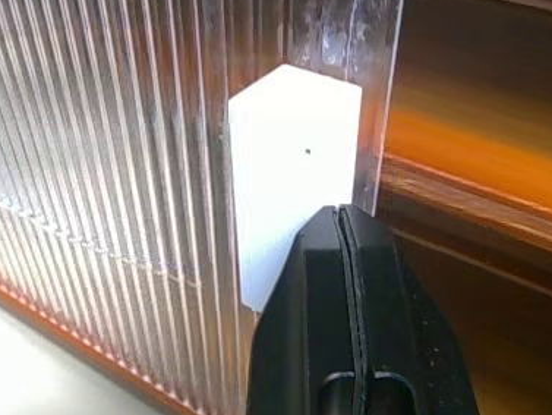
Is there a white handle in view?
yep
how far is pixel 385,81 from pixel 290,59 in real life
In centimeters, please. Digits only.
2.0
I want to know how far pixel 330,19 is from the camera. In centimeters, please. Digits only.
10.4
